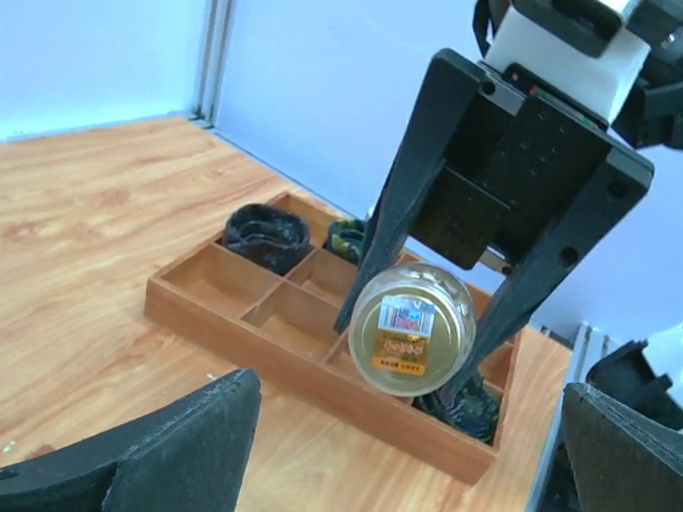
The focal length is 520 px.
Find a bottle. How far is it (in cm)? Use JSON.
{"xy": [413, 325], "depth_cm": 17.4}
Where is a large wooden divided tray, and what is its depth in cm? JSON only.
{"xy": [294, 351], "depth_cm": 45.4}
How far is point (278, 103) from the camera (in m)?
0.847
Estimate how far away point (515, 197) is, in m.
0.238
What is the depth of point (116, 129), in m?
0.713
